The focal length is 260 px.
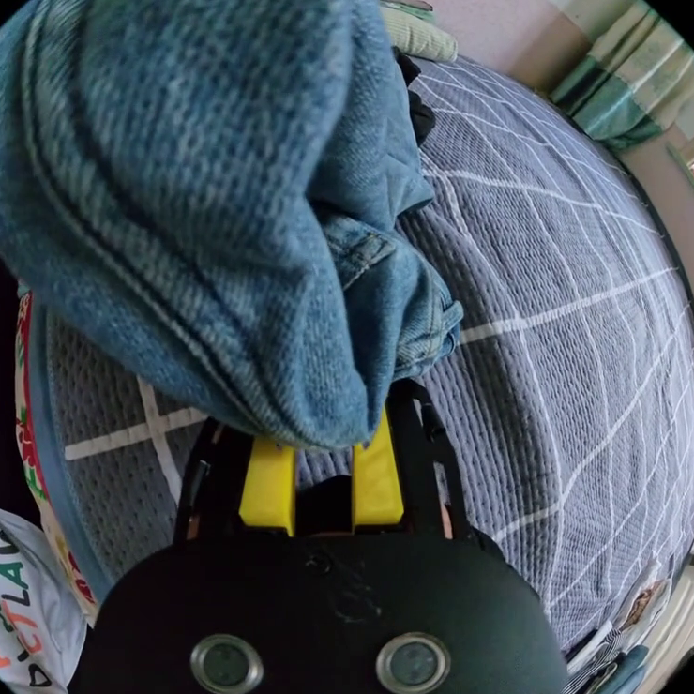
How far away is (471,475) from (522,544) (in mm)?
122

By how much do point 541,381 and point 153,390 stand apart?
344 millimetres

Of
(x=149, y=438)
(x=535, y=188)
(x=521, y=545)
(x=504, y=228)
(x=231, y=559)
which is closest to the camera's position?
(x=231, y=559)

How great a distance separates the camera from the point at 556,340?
0.25 m

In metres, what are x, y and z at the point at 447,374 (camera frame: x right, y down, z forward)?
(0.083, 0.022, 0.207)

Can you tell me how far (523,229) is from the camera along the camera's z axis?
0.28m

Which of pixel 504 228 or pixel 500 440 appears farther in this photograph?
pixel 504 228

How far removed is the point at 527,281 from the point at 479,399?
0.16 metres

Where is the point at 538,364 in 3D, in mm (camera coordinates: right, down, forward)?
(201, 16, 234)

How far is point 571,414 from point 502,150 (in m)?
0.42

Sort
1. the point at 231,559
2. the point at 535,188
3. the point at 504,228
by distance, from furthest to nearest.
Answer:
the point at 535,188, the point at 504,228, the point at 231,559

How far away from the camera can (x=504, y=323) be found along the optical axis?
0.22 m

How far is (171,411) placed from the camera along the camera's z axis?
15.3 cm

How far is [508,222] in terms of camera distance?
0.904ft

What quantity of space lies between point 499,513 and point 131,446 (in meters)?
0.31

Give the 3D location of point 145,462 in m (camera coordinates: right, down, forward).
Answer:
(-0.140, 0.080, 0.139)

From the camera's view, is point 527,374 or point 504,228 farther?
point 504,228

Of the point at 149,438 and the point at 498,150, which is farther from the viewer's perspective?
the point at 498,150

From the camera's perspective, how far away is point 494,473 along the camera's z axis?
193 millimetres

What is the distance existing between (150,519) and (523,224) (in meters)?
0.50

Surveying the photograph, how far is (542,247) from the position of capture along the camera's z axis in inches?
11.16

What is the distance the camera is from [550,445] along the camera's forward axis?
20.6 centimetres

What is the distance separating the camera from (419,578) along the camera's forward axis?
0.04 m
